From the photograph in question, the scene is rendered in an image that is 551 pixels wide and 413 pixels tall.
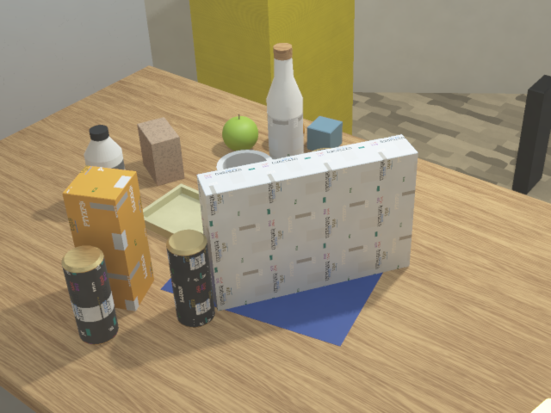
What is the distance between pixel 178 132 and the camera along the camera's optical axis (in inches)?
60.14

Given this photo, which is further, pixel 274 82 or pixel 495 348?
pixel 274 82

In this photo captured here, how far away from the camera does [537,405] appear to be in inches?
37.16

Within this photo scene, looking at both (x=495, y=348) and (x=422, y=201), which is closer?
(x=495, y=348)

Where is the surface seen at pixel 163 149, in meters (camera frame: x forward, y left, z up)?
(1.342, 0.189, 0.096)

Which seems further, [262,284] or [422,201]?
[422,201]

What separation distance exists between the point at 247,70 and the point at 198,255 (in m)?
1.499

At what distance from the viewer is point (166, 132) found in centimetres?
135.6

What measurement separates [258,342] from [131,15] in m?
0.900

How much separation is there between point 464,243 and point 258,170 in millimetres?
371

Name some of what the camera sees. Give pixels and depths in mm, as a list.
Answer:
- can [90, 294]: 1013 mm

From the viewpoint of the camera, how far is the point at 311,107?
2623 mm

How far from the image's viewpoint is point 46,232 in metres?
1.279

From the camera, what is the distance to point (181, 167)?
4.519 feet

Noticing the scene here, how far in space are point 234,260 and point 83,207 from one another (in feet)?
0.685

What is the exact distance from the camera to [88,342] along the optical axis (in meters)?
1.062

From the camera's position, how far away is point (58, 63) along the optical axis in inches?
62.06

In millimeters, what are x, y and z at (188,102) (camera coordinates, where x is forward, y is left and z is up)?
(1624, 176, 211)
